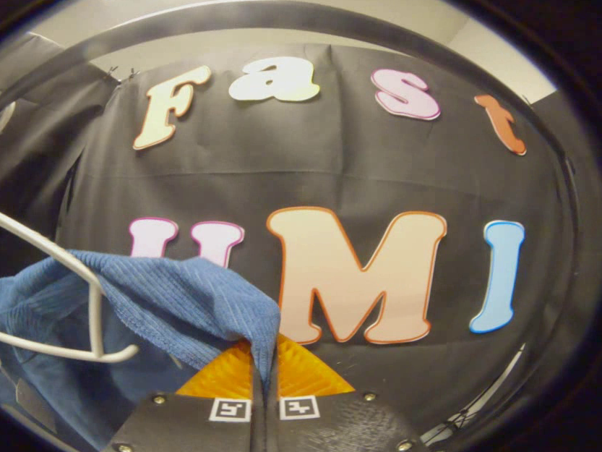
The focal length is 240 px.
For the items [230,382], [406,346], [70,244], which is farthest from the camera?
[70,244]

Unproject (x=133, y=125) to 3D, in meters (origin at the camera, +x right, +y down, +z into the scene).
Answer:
(-0.541, -0.404, 0.550)

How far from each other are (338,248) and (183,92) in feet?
2.25

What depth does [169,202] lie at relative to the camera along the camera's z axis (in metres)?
0.49

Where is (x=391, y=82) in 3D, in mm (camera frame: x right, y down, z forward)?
(293, -483, 521)

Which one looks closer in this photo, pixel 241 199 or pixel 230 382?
pixel 230 382

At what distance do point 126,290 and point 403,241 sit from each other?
43.2 centimetres

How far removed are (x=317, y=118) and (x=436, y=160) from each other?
0.30 meters

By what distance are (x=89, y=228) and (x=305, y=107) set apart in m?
0.73

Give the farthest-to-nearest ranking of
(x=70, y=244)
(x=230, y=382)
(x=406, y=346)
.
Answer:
(x=70, y=244), (x=406, y=346), (x=230, y=382)

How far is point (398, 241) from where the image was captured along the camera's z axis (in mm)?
412

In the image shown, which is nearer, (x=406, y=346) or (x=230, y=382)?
(x=230, y=382)

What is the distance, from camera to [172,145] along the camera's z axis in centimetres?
51.7

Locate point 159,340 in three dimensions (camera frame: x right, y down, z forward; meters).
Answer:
(-0.090, 0.086, 0.111)

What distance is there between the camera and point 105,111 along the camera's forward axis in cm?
55.8

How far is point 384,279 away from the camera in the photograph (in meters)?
0.40

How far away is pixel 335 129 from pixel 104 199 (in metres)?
0.68

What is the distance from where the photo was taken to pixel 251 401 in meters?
0.06

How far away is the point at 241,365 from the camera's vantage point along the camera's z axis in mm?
90

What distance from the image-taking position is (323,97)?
498 mm

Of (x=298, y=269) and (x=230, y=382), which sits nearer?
(x=230, y=382)

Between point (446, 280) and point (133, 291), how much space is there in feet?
1.67

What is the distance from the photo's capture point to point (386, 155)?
0.45 meters
